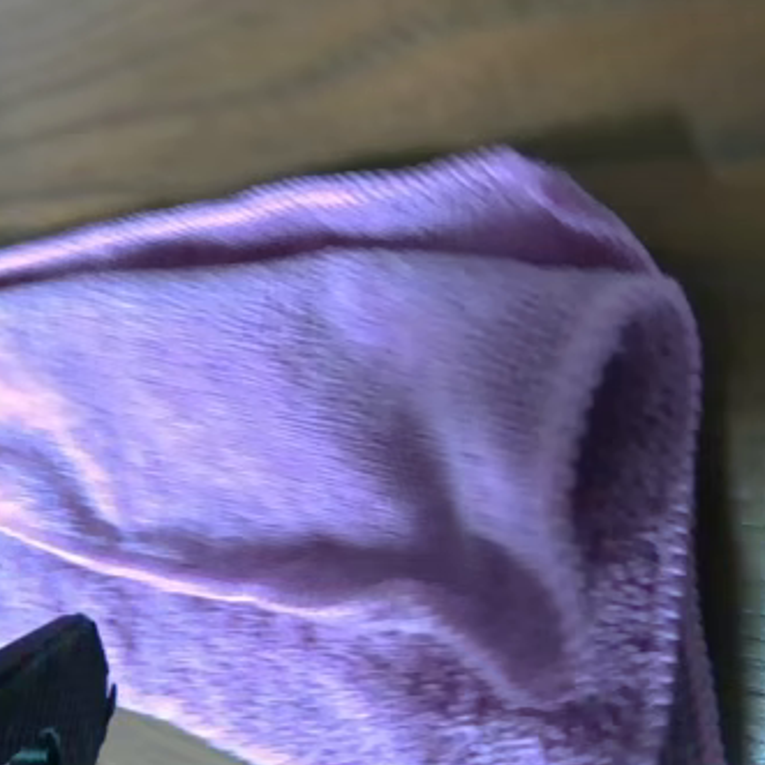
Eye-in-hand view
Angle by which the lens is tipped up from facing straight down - 40 degrees
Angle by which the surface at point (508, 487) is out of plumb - 81 degrees
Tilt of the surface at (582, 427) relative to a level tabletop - 34 degrees
